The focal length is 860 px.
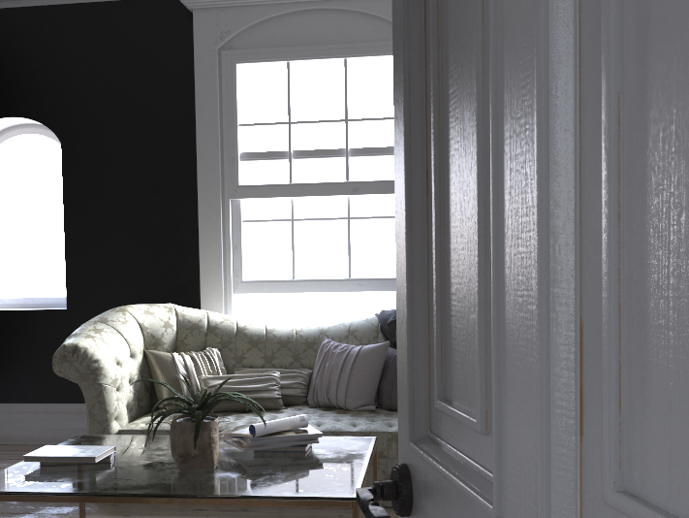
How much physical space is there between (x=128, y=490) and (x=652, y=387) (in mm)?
2644

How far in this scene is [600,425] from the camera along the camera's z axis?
70cm

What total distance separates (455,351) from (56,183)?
6.58 metres

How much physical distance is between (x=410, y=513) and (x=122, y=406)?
419 cm

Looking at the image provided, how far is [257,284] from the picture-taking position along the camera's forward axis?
6541mm

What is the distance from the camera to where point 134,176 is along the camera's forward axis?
22.0 feet

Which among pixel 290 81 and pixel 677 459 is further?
pixel 290 81

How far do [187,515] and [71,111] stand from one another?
11.7 feet

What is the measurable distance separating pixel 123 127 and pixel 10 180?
4.01ft

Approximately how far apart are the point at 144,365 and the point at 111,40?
106 inches

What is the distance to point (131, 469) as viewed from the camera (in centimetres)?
329

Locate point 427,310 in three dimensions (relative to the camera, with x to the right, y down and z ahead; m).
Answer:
(0.12, 0.07, 1.22)

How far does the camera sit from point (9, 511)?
474cm

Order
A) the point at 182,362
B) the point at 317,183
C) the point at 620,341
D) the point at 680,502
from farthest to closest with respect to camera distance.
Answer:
the point at 317,183 → the point at 182,362 → the point at 620,341 → the point at 680,502

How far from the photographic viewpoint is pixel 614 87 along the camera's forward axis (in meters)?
0.67

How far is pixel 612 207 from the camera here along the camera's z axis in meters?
0.67

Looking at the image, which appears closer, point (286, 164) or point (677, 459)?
point (677, 459)

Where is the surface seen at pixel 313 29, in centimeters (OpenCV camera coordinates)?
(-23, -169, 649)

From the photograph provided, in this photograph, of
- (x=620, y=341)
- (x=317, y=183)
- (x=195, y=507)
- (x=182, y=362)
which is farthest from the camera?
(x=317, y=183)

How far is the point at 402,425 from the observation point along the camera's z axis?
130 centimetres

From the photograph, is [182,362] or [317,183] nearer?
[182,362]

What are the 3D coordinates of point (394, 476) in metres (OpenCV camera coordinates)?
(0.08, 0.32, 1.27)

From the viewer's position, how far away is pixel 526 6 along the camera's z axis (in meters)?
0.80
